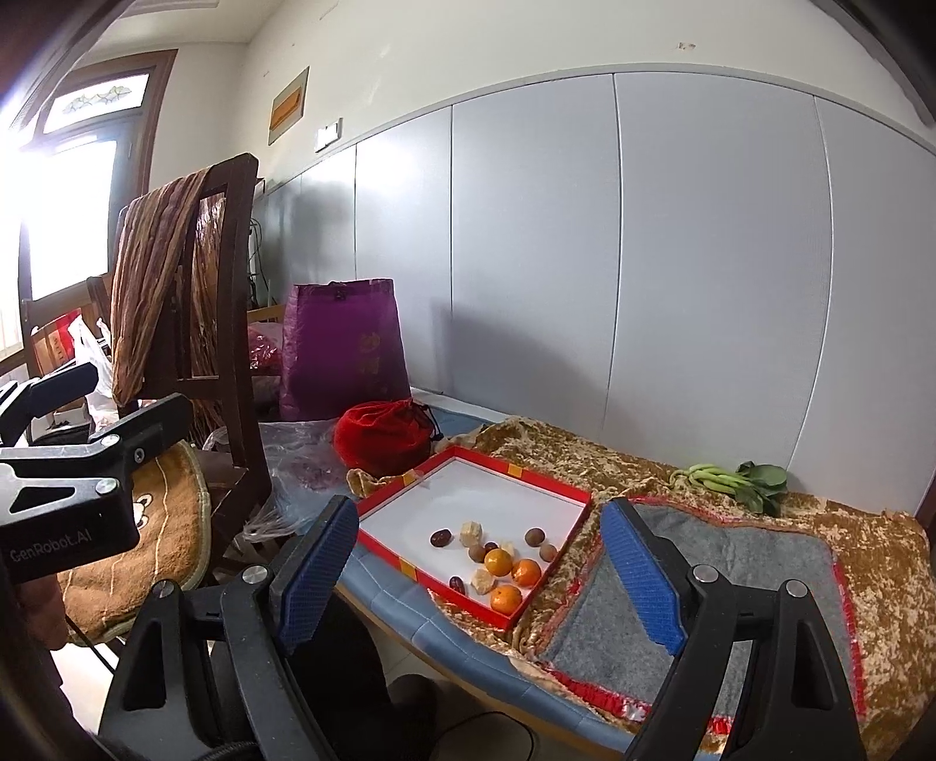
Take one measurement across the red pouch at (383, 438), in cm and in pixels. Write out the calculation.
Actual span: about 17.8 cm
Edges: (333, 443), (434, 434)
Apparent span = sqrt((434 - 333)^2 + (443 - 434)^2) = 101 px
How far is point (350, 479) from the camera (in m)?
0.55
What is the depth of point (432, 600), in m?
0.36
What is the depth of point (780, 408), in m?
0.46
